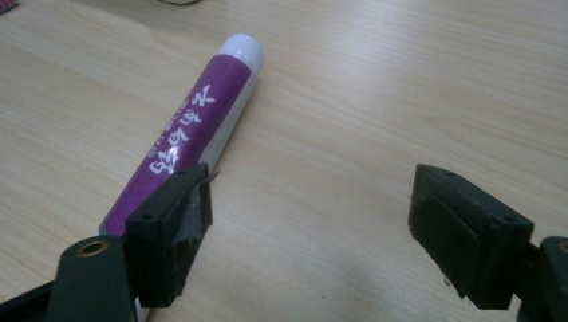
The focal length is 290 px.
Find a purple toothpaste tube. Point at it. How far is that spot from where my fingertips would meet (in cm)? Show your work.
Where the fingertips would meet: pixel (306, 177), depth: about 11.2 cm
Purple toothpaste tube: pixel (192, 140), depth: about 13.5 cm
Ahead = object depth - fingertip depth = 13.5 - 11.2 = 2.3 cm
Right of the fingertips: about -5.1 cm
Down from the fingertips: about -1.6 cm
Straight-line distance = sqrt(ahead^2 + right^2 + down^2) = sqrt(2.3^2 + (-5.1)^2 + (-1.6)^2) = 5.8 cm
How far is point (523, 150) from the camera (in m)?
0.171
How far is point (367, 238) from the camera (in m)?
0.140
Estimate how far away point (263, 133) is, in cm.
17.4
